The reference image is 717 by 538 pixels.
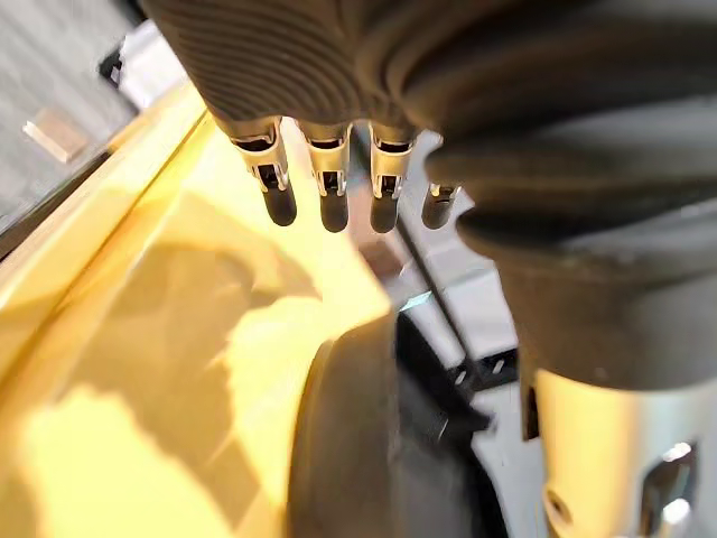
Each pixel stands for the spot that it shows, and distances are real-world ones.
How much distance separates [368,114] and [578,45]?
47 millimetres

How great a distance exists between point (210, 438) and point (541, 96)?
11.2 centimetres

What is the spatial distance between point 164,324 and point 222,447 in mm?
40

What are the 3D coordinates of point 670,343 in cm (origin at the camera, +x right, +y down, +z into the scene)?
(4.6, 1.0, 5.1)

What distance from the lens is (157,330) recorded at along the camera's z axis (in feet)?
0.308

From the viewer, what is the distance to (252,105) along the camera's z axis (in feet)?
0.256

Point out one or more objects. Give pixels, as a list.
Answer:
- housing (348, 426)

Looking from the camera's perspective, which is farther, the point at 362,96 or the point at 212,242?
the point at 212,242

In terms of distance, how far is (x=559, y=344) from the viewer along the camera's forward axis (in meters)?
0.060

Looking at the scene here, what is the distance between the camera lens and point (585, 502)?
0.066 metres

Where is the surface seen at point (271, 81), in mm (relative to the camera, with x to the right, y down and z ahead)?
(-20, -42, 71)

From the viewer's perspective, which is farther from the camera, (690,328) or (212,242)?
(212,242)

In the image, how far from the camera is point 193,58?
6.7cm

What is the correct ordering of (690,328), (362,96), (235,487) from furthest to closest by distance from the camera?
(235,487) → (362,96) → (690,328)

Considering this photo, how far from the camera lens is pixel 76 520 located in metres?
0.064

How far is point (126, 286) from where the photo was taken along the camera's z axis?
8.8 cm

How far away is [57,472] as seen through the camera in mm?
64

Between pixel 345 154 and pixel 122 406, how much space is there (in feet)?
0.338
